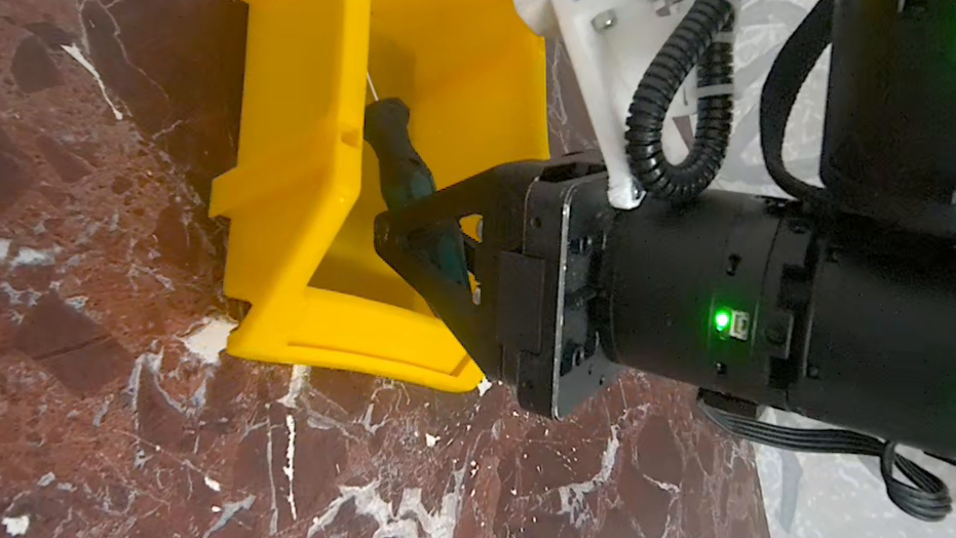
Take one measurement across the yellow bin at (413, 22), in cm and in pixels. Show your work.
Actual span ~ 12.8 cm
Edge pixels: (244, 85), (546, 113)
Span in pixels = sqrt((546 - 244)**2 + (113 - 85)**2) = 303 px
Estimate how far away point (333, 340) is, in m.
0.241
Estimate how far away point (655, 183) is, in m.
0.193
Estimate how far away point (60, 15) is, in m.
0.229
